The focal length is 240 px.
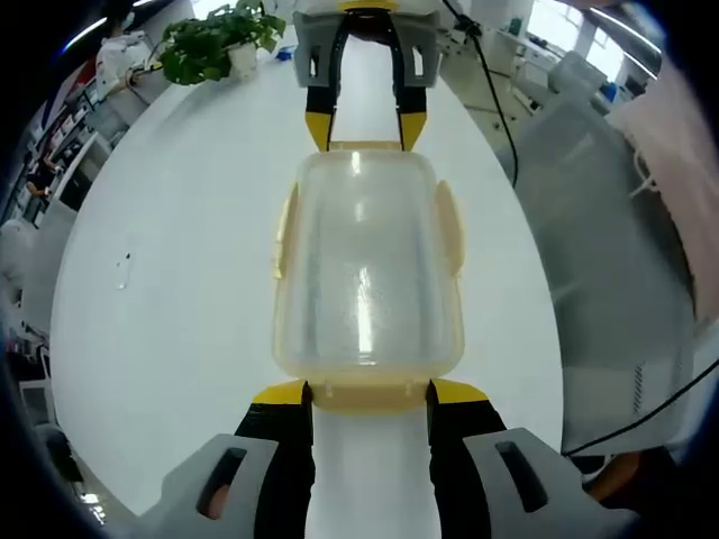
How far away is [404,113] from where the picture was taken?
15.5cm

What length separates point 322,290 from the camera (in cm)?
18.5

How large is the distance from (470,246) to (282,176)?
0.237 metres

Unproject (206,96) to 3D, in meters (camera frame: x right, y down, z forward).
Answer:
(-0.467, -0.503, 0.431)

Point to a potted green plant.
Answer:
[211, 42]

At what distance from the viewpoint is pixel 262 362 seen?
0.623 ft

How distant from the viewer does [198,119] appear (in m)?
0.368

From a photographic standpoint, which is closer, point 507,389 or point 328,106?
point 328,106

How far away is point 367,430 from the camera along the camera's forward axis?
0.168 m

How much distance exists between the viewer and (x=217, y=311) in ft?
0.678

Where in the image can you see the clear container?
(367, 267)

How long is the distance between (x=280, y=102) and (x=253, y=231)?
30.4 centimetres

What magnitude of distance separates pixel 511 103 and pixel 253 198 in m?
2.717

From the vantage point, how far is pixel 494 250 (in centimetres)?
23.3

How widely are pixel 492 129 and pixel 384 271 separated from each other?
209.8 centimetres

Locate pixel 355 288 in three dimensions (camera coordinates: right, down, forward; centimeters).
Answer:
(-0.9, 1.5, 18.6)

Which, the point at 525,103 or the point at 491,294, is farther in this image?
the point at 525,103

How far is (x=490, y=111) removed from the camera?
1691 millimetres

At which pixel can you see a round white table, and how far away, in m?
[190,282], 0.218 m

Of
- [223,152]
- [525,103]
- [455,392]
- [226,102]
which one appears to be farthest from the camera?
[525,103]
